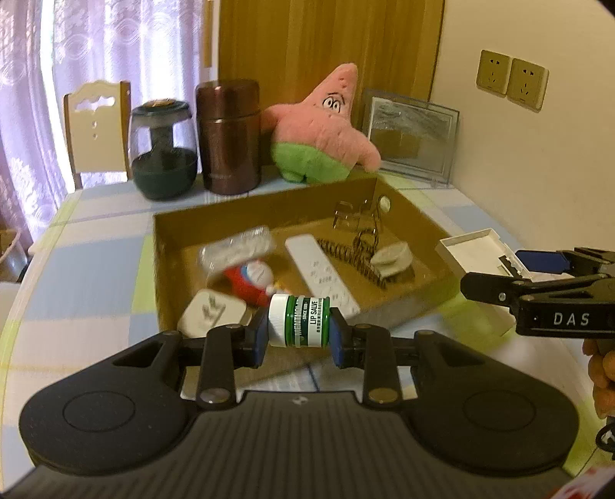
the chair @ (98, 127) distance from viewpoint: 85.4 centimetres
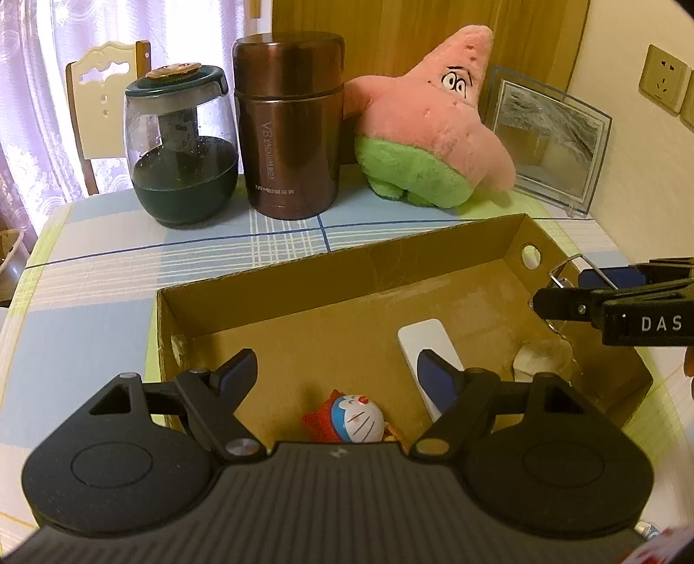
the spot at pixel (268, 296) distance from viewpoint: 23.5 centimetres
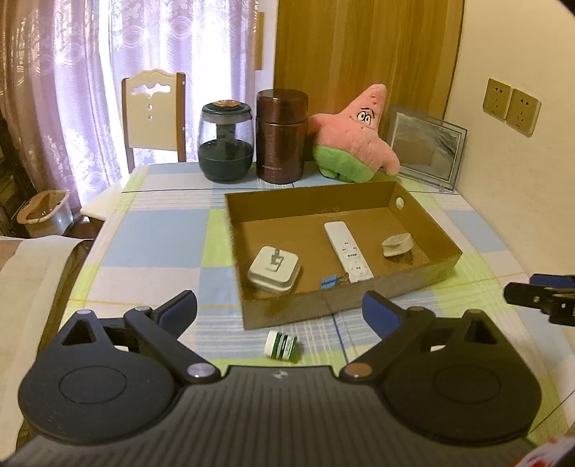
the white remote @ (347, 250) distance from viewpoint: 40.3 centimetres
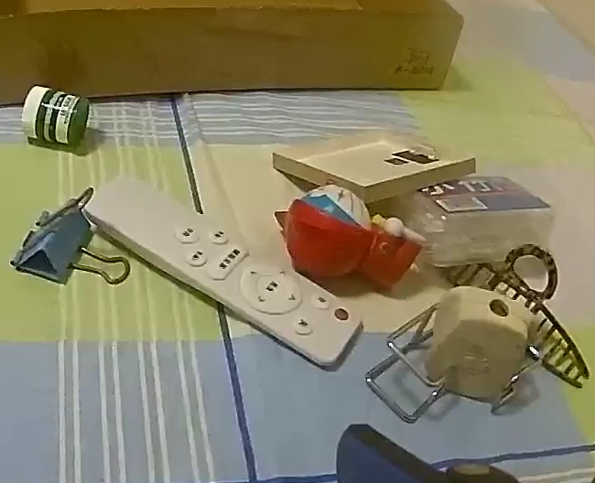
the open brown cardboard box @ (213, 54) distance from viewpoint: 42.6 centimetres
